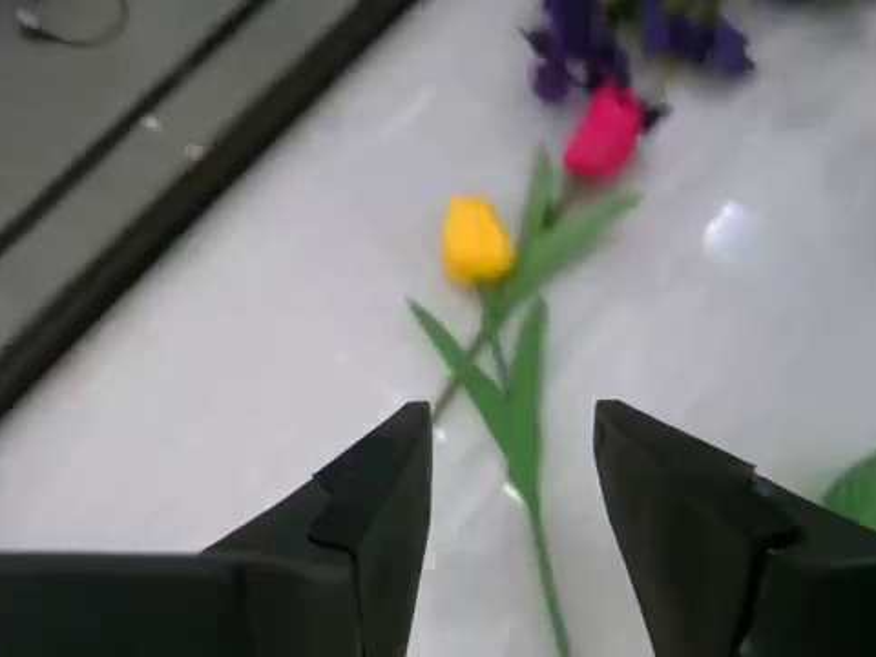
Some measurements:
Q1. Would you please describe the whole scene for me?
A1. A yellow tulip and a pink tulip lie with their stems crossed on a glossy white surface. Dark purple flowers are partly visible at the top, and part of a green object shows at the right edge. A grey area with dark diagonal bars fills the top left corner.

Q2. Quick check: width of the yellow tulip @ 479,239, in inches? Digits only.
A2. 1.3

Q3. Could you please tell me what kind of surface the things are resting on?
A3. A shiny white surface

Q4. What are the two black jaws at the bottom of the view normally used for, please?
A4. Gripping and picking things up

